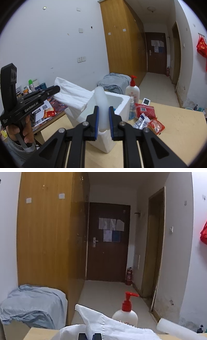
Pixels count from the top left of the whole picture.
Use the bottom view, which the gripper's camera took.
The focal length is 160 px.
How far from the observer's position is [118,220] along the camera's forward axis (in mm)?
4134

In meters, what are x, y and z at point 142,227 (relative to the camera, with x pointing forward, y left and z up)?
(3.488, -0.861, 0.655)

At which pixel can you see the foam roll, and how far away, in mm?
[180,330], 154 mm

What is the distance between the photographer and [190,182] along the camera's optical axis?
60.10 inches

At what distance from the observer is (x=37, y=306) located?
1.252m

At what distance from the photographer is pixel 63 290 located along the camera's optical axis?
5.459 feet

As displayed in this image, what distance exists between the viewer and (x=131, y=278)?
4.073m

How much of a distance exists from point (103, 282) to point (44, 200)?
9.529 ft

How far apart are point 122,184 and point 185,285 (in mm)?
3171

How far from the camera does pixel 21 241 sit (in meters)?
1.596

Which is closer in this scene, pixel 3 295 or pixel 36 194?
pixel 3 295

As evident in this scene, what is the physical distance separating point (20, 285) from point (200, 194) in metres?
2.294

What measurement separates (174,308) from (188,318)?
0.221 metres

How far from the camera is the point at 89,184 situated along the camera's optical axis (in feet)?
11.738

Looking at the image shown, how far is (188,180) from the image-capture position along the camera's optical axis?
62.03 inches

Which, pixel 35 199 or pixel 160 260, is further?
pixel 160 260

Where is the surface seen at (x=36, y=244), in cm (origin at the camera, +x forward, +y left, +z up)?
(160.5, 68.9, 14.1)

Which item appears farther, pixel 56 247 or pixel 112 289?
pixel 112 289
